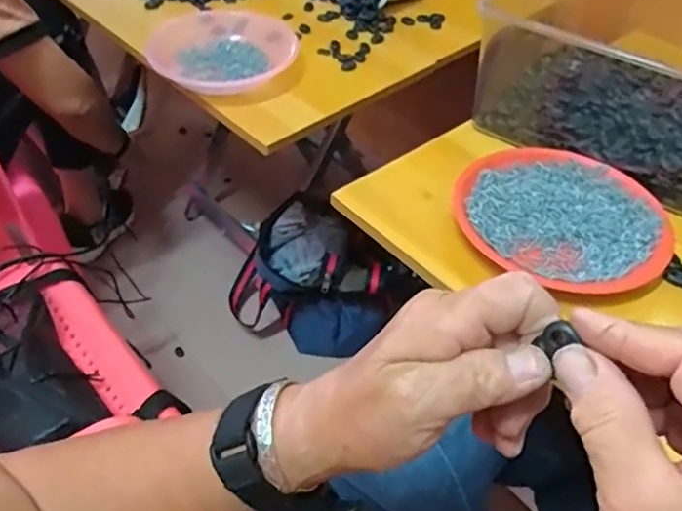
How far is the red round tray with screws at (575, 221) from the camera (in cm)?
58.0
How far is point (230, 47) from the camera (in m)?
0.795
